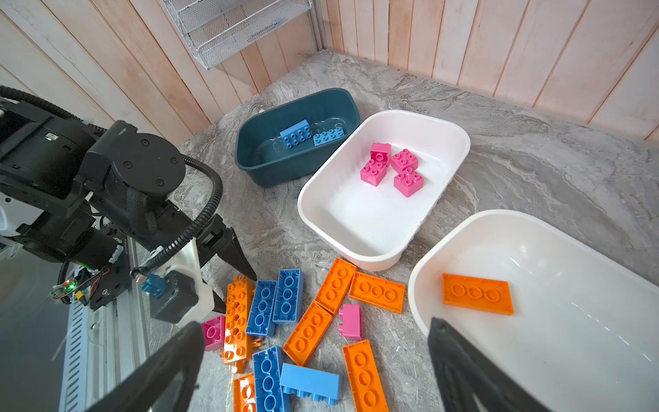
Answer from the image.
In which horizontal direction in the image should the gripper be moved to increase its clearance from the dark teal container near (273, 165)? Right.
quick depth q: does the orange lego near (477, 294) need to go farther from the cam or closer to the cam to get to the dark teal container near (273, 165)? Farther.
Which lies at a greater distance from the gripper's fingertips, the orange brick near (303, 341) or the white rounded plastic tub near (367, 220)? The white rounded plastic tub.
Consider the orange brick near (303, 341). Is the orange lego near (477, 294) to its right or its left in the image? Right.
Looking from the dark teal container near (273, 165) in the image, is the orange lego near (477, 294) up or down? Down.
